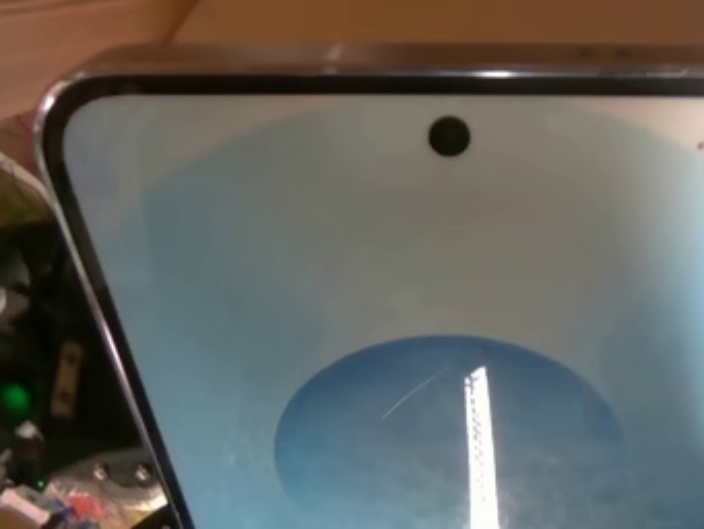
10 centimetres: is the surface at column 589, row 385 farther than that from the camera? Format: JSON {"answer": false}
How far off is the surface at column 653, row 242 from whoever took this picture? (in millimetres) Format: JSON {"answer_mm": 58}
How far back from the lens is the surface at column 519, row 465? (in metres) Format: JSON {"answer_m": 0.073}
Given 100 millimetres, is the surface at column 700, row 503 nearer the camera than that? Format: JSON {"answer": true}
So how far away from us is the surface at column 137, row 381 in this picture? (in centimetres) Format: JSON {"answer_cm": 7.5}
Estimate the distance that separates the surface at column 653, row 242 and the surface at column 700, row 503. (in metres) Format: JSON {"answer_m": 0.036}
